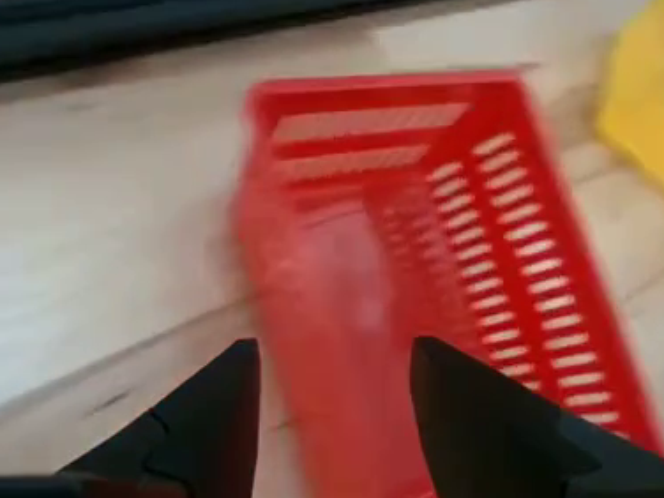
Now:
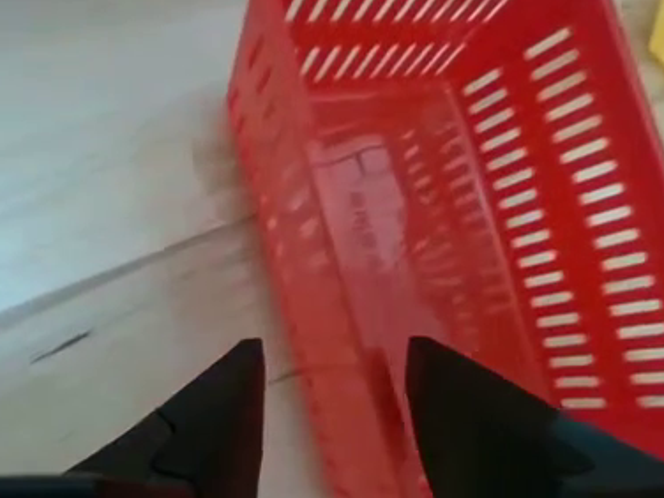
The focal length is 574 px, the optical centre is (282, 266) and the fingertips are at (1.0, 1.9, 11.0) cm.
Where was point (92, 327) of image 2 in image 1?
[129, 389]
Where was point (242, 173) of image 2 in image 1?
[245, 259]
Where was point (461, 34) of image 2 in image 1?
[425, 138]
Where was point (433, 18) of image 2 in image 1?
[400, 129]
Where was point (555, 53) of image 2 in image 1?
[499, 154]
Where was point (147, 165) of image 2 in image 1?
[169, 255]
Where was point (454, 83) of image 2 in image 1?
[420, 173]
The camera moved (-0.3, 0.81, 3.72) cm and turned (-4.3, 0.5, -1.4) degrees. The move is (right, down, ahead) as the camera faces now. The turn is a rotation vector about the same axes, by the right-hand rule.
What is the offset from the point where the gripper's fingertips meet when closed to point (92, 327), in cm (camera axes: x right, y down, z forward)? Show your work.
Match in image 1: (129, 389)
Lens distortion: small
Without the rotation = (129, 389) rotated by (4.3, -0.5, 1.4) degrees = (123, 341)
Disparity in x = 123 - 92 = 31 px
Pixels from centre = 123 - 282 = -159 px
Depth = (focal length * move right - pixels from centre * move ahead) / disparity = (574 * (-0.3) - (-159) * 3.72) / 31 = (-172.2 - (-591.48)) / 31 = 419.28 / 31 = 13.5 cm
Right of the camera = (x - centre x) * depth / focal length = (92 - 282) * 13.5 / 574 = -4.5 cm
Down from the camera = (y - centre y) * depth / focal length = (327 - 266) * 13.5 / 574 = 1.4 cm
From the fingertips = (right, down, depth) - fingertips = (-4.5, 1.4, 13.5) - (1.0, 1.9, 11.0) = (-5.5, -0.5, 2.5) cm
Between the fingers? no
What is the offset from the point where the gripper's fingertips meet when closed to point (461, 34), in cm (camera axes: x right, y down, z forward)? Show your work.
Match in image 1: (425, 138)
Lens distortion: small
Without the rotation = (425, 138) rotated by (4.3, -0.5, 1.4) degrees = (426, 96)
Disparity in y = 96 - 34 = 62 px
Pixels from centre = 96 - 266 = -170 px
Depth = (focal length * move down - pixels from centre * move ahead) / disparity = (574 * 0.81 - (-170) * 3.72) / 62 = (464.94 - (-632.4)) / 62 = 1097.34 / 62 = 17.7 cm
Right of the camera = (x - centre x) * depth / focal length = (461 - 282) * 17.7 / 574 = 5.5 cm
Down from the camera = (y - centre y) * depth / focal length = (34 - 266) * 17.7 / 574 = -7.2 cm
From the fingertips = (right, down, depth) - fingertips = (5.5, -7.2, 17.7) - (1.0, 1.9, 11.0) = (4.5, -9.1, 6.7) cm
Between the fingers? no
